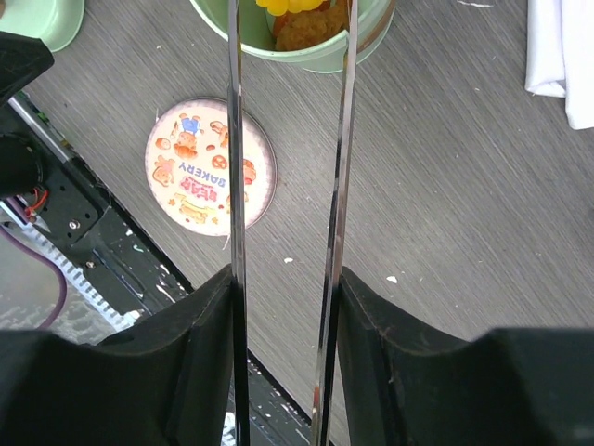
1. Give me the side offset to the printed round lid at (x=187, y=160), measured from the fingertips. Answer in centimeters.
10.0 left
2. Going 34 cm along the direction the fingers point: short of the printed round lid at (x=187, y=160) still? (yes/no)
No
